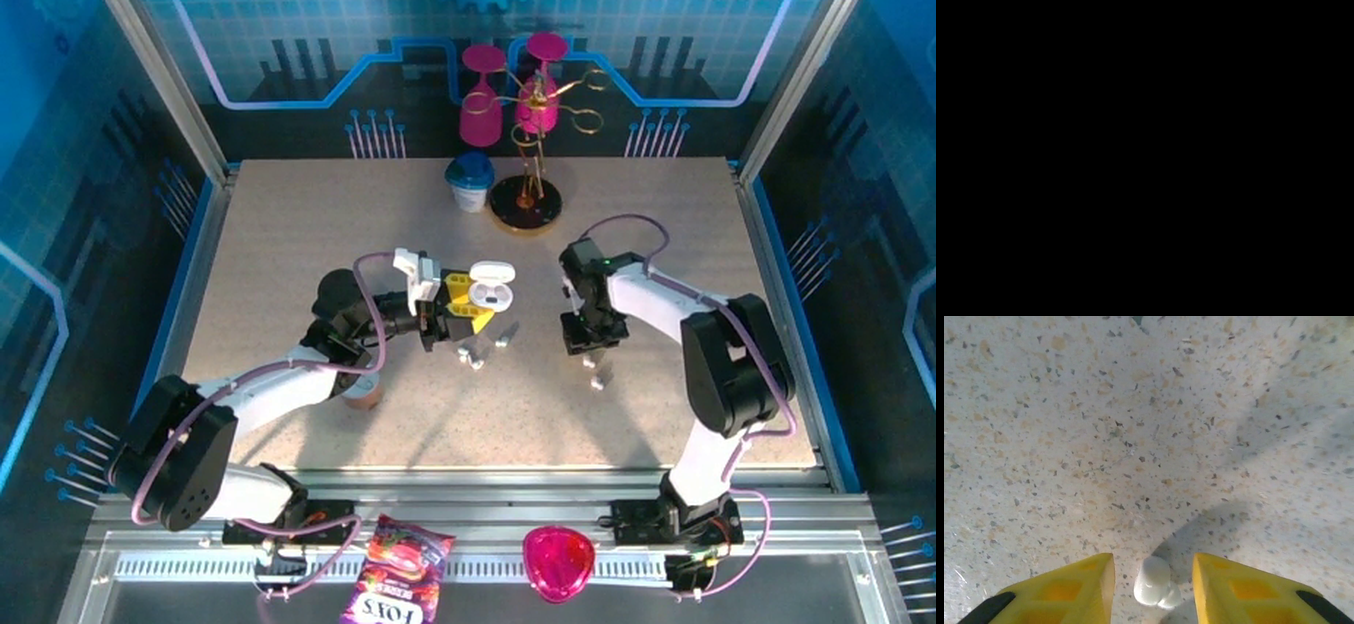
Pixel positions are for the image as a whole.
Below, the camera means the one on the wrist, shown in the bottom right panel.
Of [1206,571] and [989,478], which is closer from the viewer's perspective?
[1206,571]

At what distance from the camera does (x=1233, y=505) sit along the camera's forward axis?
105 millimetres

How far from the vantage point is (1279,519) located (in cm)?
10.7

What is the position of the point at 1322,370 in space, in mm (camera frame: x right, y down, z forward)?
(59, -35, 85)

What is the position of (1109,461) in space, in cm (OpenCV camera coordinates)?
(-1.5, -0.4, 9.7)

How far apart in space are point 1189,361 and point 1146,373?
0.015 metres

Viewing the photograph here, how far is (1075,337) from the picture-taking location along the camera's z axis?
8.1 cm

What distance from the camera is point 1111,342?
3.20 inches

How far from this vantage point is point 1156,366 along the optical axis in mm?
84

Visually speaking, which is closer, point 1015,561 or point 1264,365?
point 1264,365

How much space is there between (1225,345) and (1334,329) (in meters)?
0.035

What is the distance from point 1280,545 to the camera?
0.368ft

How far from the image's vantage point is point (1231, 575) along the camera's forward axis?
7.1cm

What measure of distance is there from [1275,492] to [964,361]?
124mm

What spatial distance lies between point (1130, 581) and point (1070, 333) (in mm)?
105

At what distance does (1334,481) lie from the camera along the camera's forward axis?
10.1 cm
